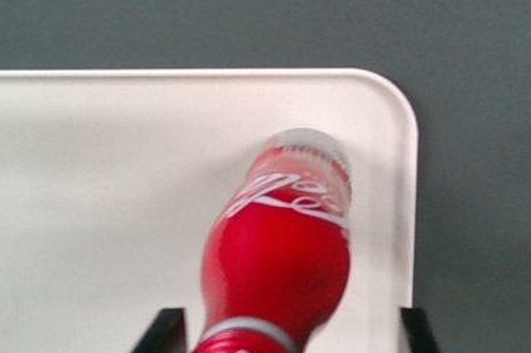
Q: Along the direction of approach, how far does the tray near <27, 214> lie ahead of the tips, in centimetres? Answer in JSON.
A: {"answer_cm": 16}
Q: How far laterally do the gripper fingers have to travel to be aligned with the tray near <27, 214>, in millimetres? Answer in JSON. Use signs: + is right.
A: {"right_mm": -156}
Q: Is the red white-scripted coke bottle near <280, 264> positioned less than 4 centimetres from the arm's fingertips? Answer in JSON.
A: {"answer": true}
